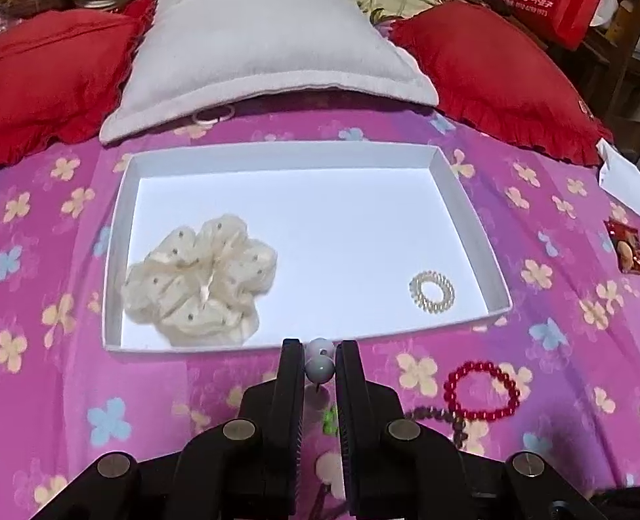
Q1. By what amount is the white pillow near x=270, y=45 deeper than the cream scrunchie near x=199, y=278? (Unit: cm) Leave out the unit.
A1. 12.1

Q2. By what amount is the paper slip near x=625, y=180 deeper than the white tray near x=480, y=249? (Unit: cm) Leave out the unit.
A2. 13.4

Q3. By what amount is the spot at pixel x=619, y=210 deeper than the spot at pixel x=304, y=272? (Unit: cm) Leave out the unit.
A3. 13.2

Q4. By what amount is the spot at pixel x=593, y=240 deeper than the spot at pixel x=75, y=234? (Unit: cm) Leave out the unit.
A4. 9.4

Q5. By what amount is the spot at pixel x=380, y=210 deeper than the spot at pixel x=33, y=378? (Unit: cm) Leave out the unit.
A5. 14.7

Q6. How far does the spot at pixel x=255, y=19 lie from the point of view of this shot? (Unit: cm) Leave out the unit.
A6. 42.7

